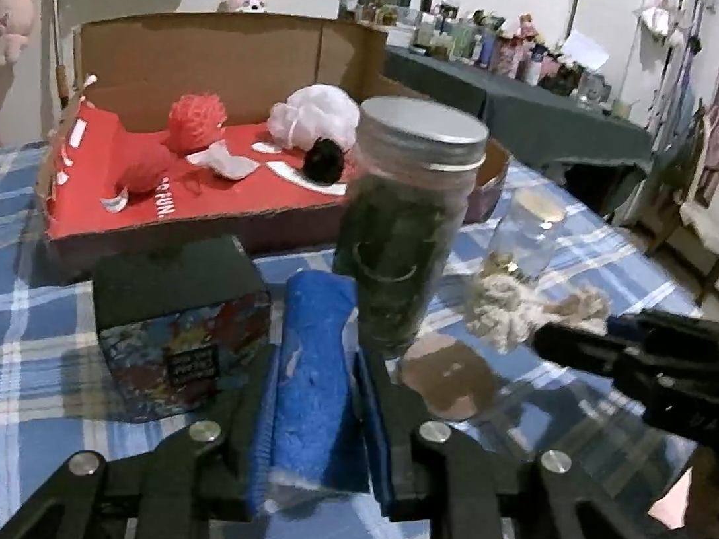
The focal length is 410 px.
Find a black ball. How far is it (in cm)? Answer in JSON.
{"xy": [322, 165], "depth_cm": 35.5}
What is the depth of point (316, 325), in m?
0.122
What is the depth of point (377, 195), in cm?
16.6
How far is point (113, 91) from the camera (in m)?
0.383
